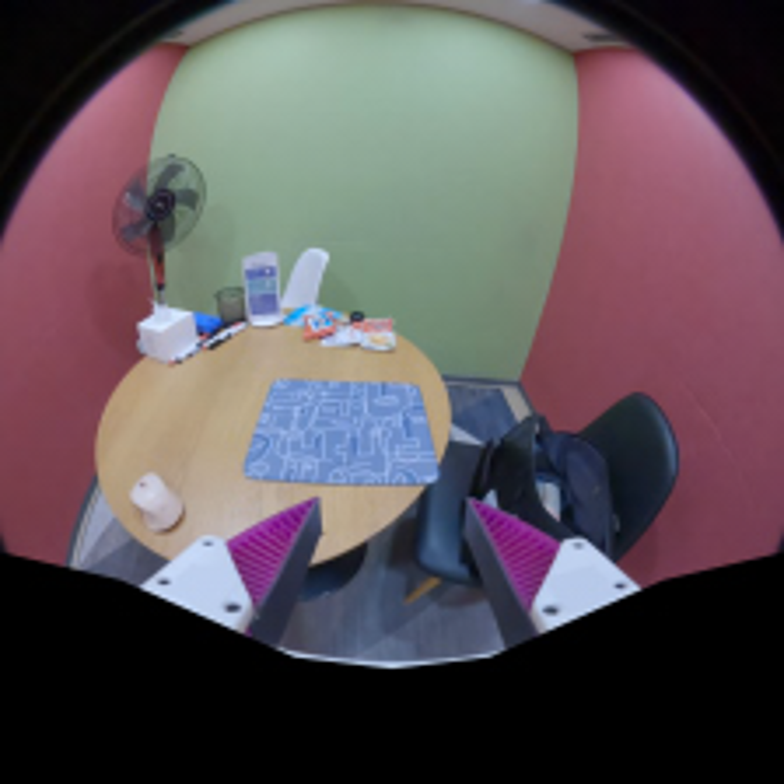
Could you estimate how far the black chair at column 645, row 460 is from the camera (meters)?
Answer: 0.508 m
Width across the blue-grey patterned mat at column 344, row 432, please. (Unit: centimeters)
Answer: 29.6 cm
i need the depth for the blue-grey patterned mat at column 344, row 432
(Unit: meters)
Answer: 0.512 m
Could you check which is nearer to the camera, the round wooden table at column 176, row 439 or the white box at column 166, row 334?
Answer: the round wooden table
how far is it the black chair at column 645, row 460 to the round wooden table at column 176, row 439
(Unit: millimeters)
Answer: 977 mm
